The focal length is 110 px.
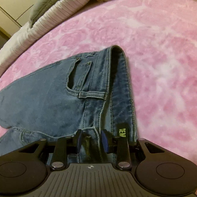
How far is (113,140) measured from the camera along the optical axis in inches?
3.78

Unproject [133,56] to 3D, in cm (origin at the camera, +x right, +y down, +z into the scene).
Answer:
(6.9, -8.2, 20.0)

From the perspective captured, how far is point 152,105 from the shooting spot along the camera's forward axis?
0.15 m

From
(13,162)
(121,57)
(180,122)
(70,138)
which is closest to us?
(13,162)

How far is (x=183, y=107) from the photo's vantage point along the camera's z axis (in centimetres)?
12.8

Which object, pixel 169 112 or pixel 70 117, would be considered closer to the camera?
pixel 169 112

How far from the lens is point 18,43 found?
1.511 ft

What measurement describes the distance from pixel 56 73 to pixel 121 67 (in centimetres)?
15.7

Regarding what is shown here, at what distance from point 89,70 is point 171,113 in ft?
0.53

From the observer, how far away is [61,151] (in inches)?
2.71

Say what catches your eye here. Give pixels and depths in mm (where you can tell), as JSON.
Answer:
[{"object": "green-lettered label", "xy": [122, 133]}, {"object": "waistband", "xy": [121, 84], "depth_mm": 181}]

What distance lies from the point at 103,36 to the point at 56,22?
35.5 cm

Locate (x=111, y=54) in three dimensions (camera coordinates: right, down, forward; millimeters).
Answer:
(27, -87, 208)

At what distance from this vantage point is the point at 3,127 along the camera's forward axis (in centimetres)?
28.3

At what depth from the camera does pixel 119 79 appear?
18.6 cm

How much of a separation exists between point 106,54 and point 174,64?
0.426 feet

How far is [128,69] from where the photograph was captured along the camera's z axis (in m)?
0.19

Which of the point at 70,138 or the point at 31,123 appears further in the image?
the point at 31,123
